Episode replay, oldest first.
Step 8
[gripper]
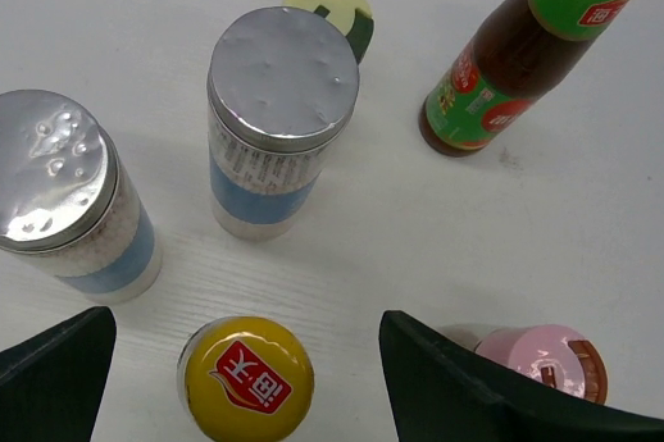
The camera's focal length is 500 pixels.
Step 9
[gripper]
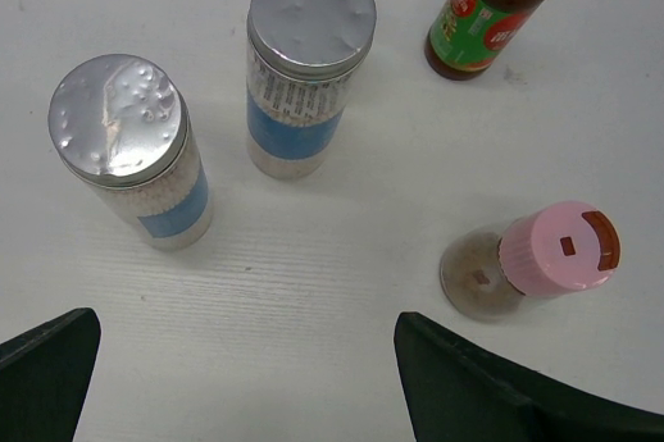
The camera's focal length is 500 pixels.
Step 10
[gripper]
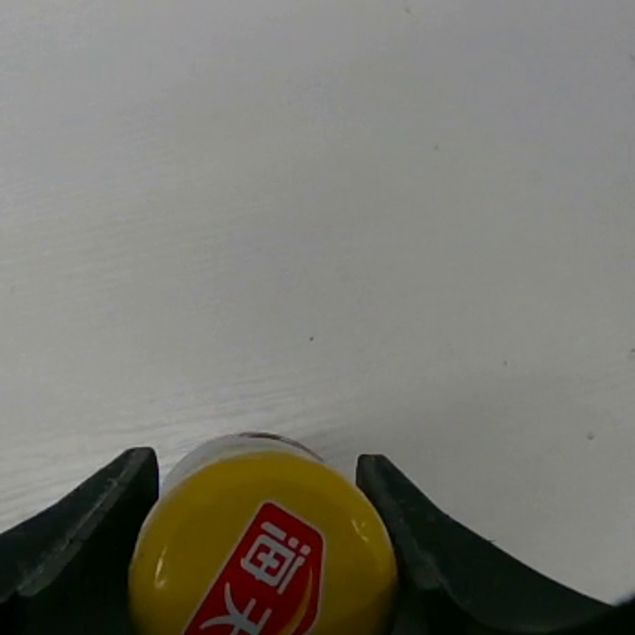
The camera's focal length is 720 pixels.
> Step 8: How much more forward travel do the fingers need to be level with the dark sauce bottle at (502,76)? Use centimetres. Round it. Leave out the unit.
16
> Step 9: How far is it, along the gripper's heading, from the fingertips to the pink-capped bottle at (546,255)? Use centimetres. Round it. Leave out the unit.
8
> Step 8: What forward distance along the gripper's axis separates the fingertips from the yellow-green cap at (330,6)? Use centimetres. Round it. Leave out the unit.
17
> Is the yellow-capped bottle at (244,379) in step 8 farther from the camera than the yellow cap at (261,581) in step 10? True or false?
True
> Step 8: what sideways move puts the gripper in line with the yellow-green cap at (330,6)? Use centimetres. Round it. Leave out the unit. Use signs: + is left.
-4
